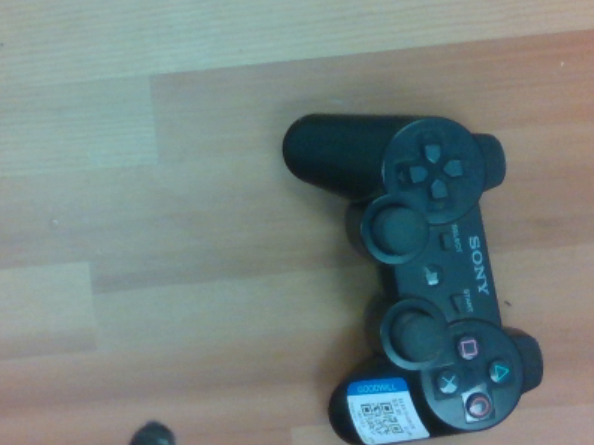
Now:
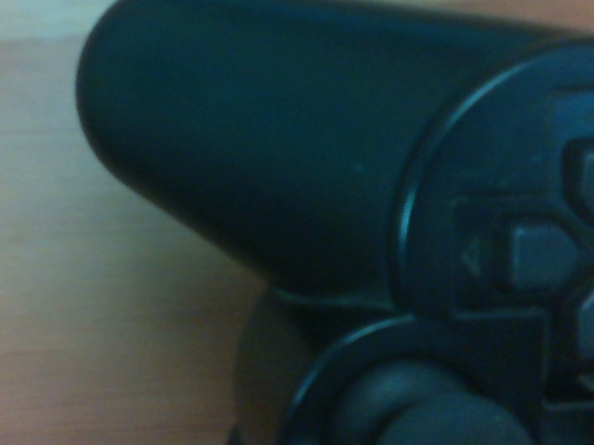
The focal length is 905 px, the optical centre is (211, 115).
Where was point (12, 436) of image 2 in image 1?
[174, 253]
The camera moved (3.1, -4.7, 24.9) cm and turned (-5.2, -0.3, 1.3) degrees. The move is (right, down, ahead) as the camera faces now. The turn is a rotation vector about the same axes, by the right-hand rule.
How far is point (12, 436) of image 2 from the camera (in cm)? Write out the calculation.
Same point in image 1: (174, 253)
Lens distortion: small
With the camera's turn undone = (174, 253) rotated by (5.2, 0.3, -1.3) degrees = (181, 171)
Disparity in y = 171 - 436 = -265 px
Pixels from centre = 171 - 115 = 56 px
Depth = (focal length * move down - pixels from centre * move ahead) / disparity = (905 * (-4.7) - 56 * 24.9) / (-265) = (-4253.5 - 1394.4) / (-265) = -5647.9 / (-265) = 21.3 cm
